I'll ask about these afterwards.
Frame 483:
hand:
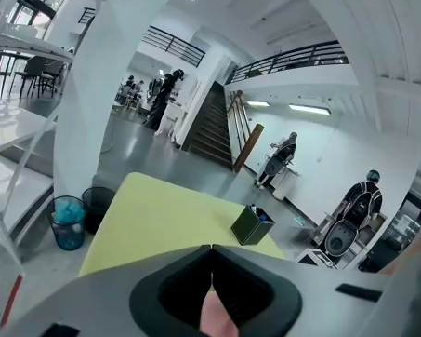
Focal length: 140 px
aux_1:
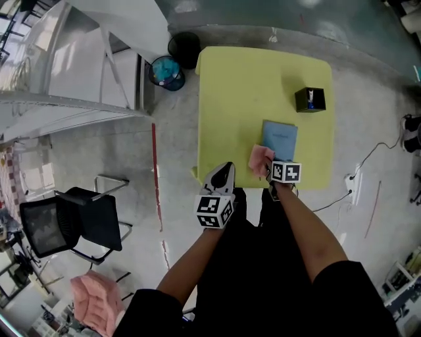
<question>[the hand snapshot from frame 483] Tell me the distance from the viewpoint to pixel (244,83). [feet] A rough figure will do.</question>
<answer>About 14 feet.</answer>
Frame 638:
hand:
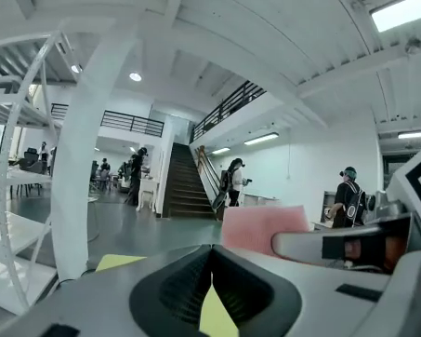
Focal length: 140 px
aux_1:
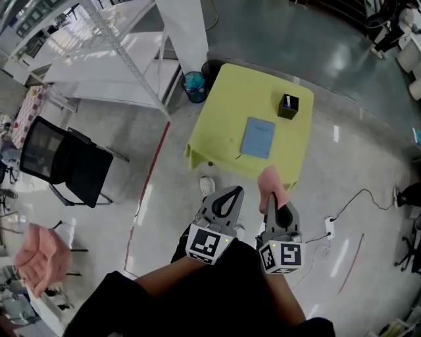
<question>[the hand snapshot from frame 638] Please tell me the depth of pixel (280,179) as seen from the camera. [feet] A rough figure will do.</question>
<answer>About 11 feet.</answer>
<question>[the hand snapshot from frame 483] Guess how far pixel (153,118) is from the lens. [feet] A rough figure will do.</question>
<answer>About 10 feet.</answer>
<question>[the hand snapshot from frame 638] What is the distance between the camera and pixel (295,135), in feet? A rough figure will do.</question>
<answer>About 10 feet.</answer>
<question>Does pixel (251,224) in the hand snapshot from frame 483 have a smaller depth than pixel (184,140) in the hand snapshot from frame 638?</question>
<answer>Yes.</answer>
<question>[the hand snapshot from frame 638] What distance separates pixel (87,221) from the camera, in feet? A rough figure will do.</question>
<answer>About 5 feet.</answer>
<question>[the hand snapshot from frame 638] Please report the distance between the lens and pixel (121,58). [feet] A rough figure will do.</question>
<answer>About 3 feet.</answer>
